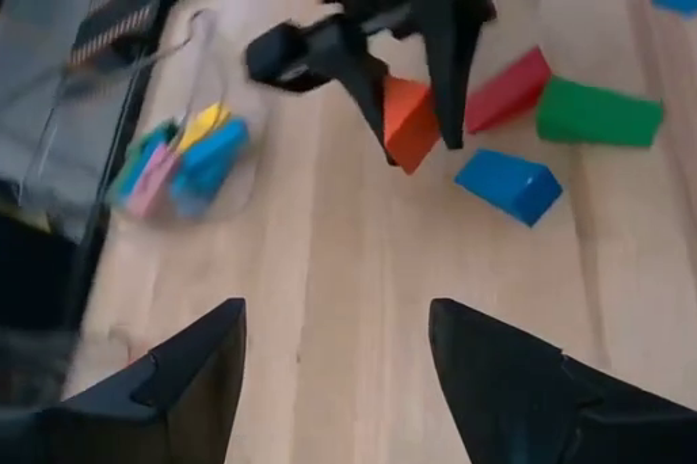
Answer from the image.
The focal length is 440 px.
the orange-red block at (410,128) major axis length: 5 cm
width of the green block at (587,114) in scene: 3 cm
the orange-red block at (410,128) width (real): 3 cm
